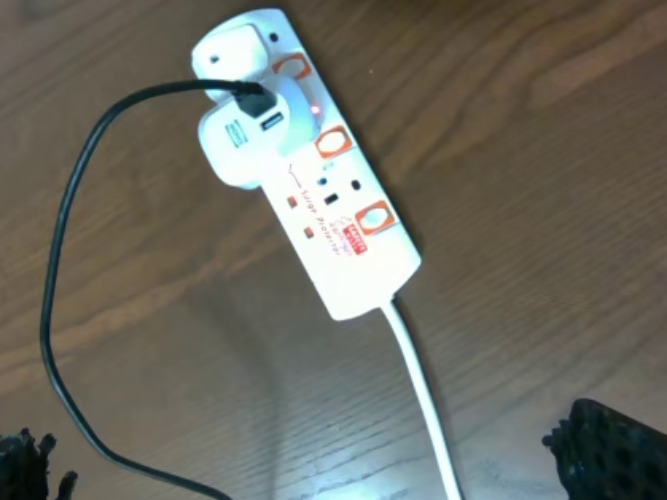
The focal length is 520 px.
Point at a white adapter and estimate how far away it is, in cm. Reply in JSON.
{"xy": [285, 150], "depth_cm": 30.2}
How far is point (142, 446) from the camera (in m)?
0.384
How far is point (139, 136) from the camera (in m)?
0.376
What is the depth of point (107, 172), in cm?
38.4
